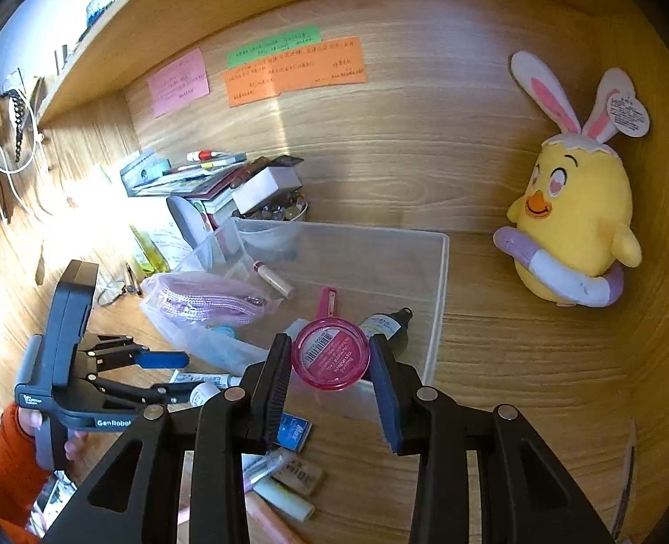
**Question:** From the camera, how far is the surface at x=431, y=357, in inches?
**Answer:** about 5.5 inches

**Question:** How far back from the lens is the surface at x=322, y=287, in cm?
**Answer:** about 30.4 centimeters

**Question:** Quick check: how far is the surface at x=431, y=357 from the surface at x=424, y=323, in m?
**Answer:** about 0.108 meters

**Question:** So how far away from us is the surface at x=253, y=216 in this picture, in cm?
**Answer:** about 34.6 centimeters

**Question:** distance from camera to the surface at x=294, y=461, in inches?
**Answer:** about 6.1 inches

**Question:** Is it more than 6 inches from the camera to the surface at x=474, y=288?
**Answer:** yes

